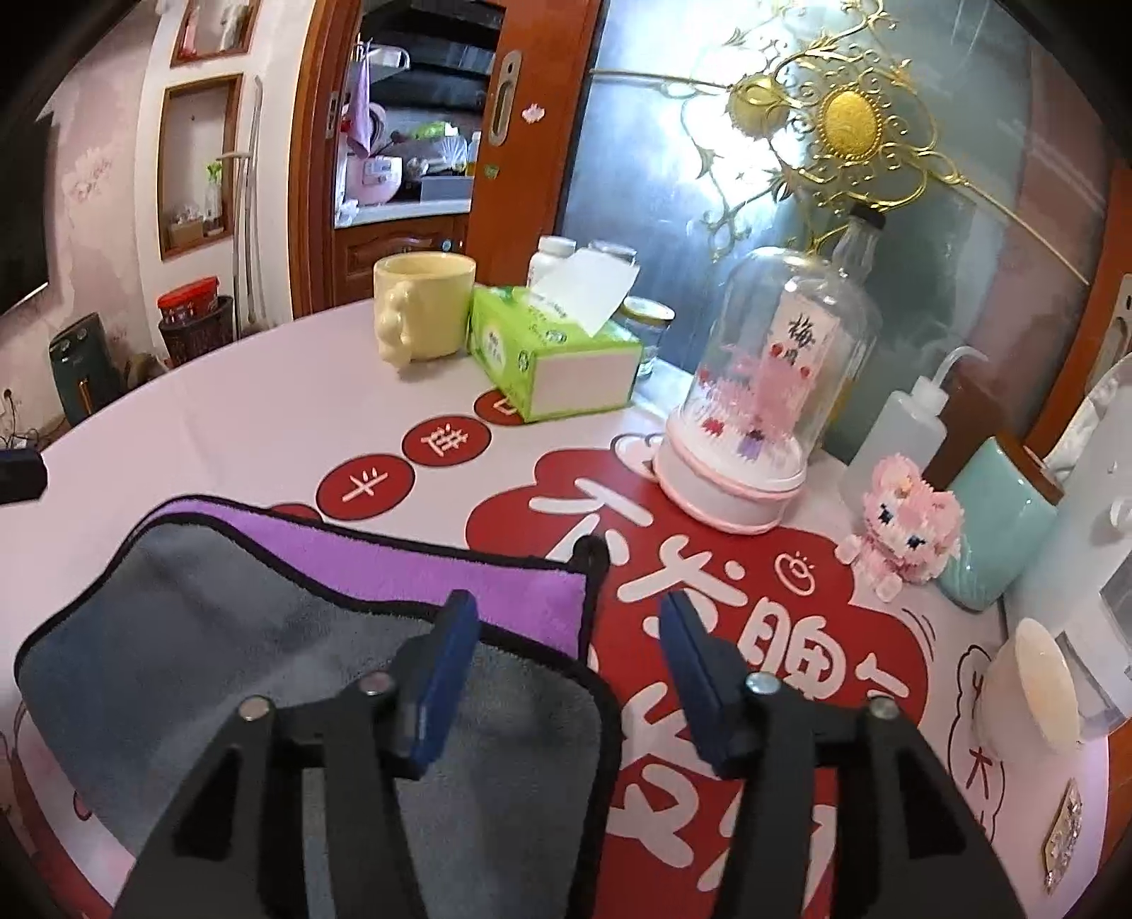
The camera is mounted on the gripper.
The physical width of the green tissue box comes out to 8 centimeters.
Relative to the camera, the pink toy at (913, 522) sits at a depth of 22 centimeters.
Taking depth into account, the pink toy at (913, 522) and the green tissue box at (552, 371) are 27 centimeters apart.
